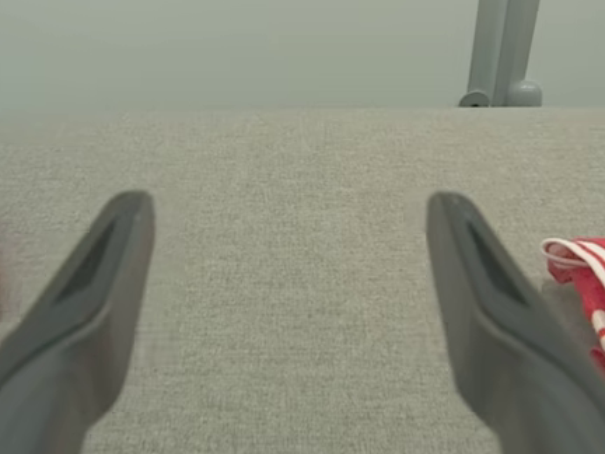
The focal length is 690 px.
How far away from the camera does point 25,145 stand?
0.440m

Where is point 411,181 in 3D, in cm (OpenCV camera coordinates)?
(6.2, -2.6, 39.4)

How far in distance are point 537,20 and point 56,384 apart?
0.790m

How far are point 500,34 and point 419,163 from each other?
0.425 meters

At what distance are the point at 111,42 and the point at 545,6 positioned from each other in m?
0.487

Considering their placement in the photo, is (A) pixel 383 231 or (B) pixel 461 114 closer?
(A) pixel 383 231

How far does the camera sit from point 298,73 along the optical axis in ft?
2.564

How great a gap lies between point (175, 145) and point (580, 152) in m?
0.252

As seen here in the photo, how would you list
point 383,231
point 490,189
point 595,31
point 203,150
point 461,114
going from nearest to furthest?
point 383,231, point 490,189, point 203,150, point 461,114, point 595,31

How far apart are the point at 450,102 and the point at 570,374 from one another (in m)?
0.759

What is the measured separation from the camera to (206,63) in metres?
0.772

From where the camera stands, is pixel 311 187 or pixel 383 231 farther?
pixel 311 187

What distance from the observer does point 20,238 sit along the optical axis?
353 millimetres

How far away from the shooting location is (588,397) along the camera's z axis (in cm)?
7.4

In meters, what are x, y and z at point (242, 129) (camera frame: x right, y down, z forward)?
(-0.039, -0.065, 0.449)

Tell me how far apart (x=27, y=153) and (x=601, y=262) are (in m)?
0.338

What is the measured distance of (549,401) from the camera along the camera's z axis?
0.075 meters

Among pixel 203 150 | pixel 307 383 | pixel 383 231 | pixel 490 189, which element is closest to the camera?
pixel 307 383

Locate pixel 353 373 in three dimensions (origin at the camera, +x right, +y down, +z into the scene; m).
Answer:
(0.020, 0.059, 0.281)

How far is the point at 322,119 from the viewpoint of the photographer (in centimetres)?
46.8

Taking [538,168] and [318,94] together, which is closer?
[538,168]

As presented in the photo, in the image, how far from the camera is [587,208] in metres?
0.370

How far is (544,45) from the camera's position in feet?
2.566
